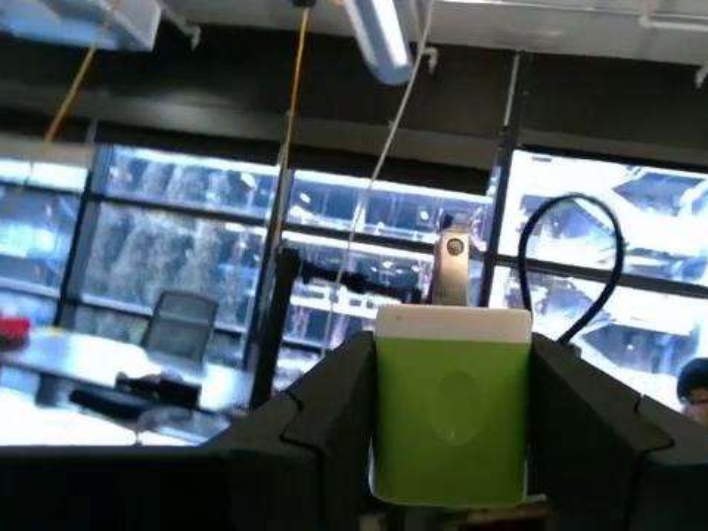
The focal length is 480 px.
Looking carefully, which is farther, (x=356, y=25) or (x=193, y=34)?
(x=193, y=34)

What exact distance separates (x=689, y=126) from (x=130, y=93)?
397.8 centimetres

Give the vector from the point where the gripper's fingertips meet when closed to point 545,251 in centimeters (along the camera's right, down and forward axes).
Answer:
(129.5, -11.6, 306.4)

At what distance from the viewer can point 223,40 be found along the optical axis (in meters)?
3.636

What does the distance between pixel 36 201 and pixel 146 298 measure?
4.037 ft

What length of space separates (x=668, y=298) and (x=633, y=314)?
253 millimetres

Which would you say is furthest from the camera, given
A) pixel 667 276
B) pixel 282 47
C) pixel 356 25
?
pixel 282 47

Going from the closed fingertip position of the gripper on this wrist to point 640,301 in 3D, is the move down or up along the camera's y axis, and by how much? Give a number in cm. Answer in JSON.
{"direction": "down", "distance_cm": 22.3}

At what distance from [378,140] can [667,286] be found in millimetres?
2181

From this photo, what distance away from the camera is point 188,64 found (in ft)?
12.087

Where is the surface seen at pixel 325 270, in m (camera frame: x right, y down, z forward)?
(-0.066, 0.013, 1.170)

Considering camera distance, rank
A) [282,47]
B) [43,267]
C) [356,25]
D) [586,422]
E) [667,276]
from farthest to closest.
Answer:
1. [43,267]
2. [282,47]
3. [667,276]
4. [356,25]
5. [586,422]

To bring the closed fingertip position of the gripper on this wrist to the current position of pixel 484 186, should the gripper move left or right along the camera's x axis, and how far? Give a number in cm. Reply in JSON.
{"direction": "right", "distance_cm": 89.6}

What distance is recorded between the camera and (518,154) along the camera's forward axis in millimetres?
3256

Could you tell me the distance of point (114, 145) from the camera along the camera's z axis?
152.07 inches

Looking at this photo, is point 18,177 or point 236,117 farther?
point 18,177

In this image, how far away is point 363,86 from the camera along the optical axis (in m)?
3.375

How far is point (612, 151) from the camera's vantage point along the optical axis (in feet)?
9.917

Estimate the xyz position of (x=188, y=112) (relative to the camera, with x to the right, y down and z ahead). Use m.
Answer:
(-1.208, -1.122, 3.646)

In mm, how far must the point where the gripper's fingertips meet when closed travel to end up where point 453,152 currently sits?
3360

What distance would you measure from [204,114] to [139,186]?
2.515 ft

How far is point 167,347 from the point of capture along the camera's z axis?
290.4 cm

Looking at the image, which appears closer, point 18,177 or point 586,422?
point 586,422

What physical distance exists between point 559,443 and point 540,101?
3540 mm

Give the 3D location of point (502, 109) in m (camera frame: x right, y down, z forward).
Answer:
(1.036, -1.084, 3.242)

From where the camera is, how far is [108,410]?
2.520m

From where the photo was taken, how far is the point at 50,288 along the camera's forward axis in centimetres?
386.5
